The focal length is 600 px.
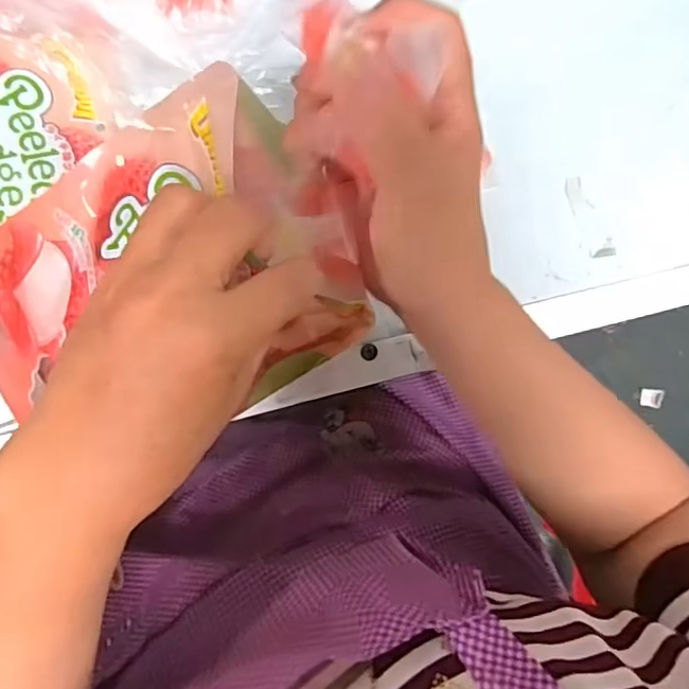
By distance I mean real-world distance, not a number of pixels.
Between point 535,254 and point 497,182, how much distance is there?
0.172 ft

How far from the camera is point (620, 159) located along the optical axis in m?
0.386

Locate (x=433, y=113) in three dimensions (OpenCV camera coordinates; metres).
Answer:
(0.032, -0.083, 0.206)

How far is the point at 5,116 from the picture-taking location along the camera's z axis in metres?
0.330

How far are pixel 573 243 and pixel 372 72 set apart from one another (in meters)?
0.241

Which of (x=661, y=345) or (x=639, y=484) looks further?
(x=661, y=345)

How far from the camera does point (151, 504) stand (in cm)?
22.2

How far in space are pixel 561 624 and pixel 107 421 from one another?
196mm

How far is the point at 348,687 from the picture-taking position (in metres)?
0.246

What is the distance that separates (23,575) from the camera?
218 mm

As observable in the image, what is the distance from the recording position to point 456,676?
23.6 centimetres

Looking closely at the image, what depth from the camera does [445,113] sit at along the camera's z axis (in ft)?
0.694

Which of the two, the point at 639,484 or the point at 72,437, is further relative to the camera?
the point at 639,484

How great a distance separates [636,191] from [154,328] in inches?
13.05

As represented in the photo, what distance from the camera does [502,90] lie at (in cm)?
38.0

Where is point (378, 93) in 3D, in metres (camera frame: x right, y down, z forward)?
(0.011, -0.084, 0.191)

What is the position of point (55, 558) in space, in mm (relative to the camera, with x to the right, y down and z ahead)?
(-102, 74, 217)

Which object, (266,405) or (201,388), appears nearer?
(201,388)

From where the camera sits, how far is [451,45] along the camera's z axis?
0.682 feet

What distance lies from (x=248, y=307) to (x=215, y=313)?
12 mm

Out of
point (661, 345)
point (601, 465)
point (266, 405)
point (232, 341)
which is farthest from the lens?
point (661, 345)

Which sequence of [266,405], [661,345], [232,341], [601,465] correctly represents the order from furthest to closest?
[661,345] > [266,405] > [601,465] > [232,341]

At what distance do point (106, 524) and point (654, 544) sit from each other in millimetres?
259
